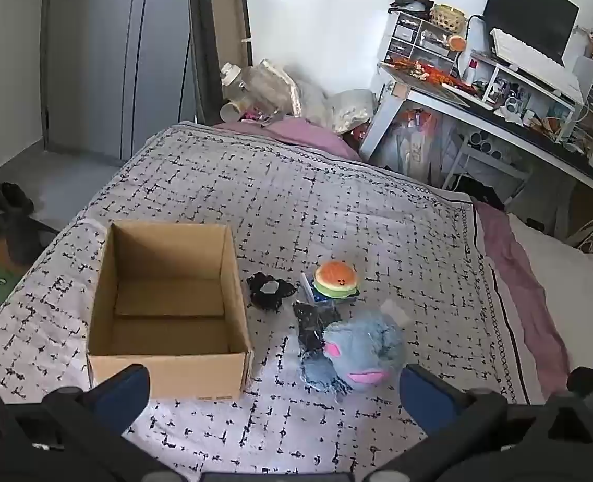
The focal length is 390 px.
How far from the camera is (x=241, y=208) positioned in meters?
0.690

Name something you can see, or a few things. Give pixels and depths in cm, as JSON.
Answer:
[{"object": "black fabric scrunchie", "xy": [270, 290], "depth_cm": 52.1}, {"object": "open brown cardboard box", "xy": [169, 310], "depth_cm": 46.9}]

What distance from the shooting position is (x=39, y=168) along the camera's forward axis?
1447 millimetres

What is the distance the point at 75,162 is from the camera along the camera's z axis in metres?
1.542

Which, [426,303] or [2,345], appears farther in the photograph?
[426,303]

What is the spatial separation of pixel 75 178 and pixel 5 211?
0.370 metres

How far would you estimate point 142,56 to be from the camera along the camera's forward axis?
132.1 centimetres

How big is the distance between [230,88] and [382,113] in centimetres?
43.3

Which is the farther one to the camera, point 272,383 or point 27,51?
point 27,51

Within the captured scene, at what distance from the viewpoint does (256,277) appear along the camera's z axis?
1.803 feet

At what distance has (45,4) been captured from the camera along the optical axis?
46.04 inches

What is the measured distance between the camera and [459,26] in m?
1.024

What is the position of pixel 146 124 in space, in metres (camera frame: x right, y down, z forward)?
(-0.615, -0.497, 1.487)

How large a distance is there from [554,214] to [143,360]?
65.84 inches

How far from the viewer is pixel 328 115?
1.111 m

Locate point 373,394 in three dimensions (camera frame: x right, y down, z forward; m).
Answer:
(0.094, 0.180, 0.431)

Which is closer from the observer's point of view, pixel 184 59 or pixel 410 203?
pixel 410 203

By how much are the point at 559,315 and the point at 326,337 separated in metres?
0.602
